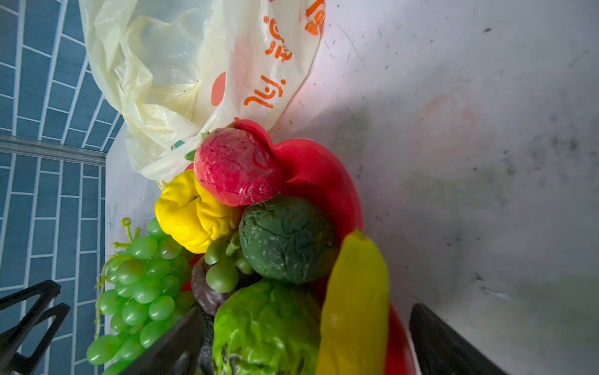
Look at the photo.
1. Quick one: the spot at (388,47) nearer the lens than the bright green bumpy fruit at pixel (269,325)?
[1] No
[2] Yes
[1] No
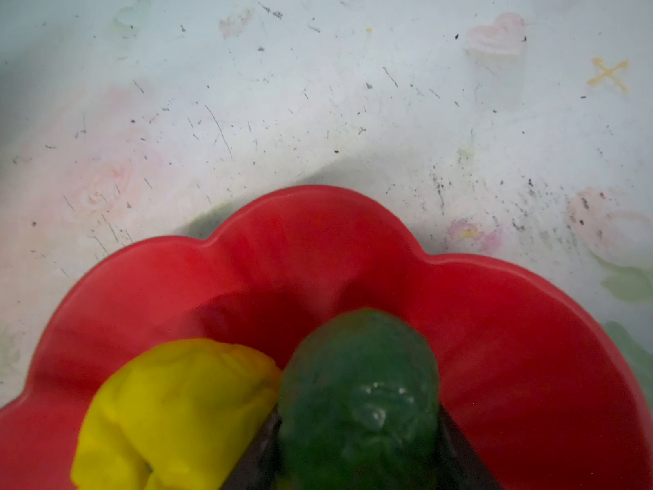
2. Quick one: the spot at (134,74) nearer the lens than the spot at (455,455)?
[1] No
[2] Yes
[1] No
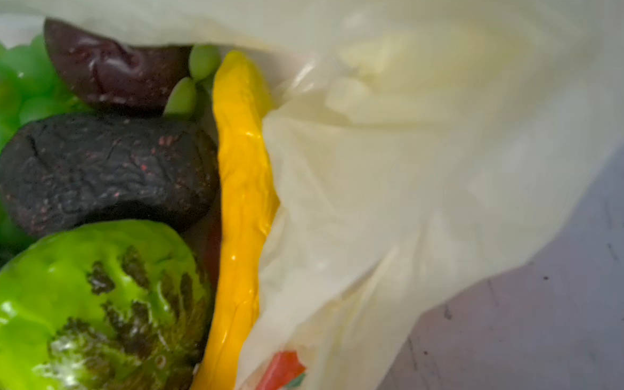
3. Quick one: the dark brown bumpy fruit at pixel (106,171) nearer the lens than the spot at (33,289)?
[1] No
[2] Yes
[1] No
